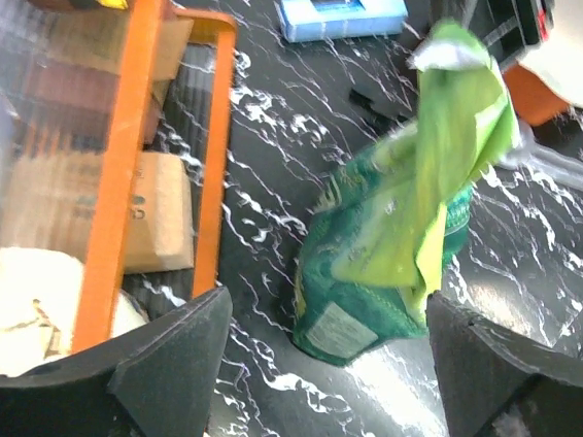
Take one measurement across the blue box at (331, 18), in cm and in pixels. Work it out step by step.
True size ≈ 16.6 cm
Edges: (280, 19), (406, 17)
Size in the image = √((406 - 280)² + (19 - 17)²) = 126 px
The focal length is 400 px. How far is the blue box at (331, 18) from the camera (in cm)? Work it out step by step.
Depth = focal length · true size / size in the image = 400 · 16.6 / 126 = 52.7 cm
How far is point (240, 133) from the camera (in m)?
0.467
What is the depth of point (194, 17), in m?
0.459
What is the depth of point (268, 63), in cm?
50.3
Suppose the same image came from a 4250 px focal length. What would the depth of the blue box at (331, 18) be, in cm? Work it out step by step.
Depth = focal length · true size / size in the image = 4250 · 16.6 / 126 = 559.9 cm
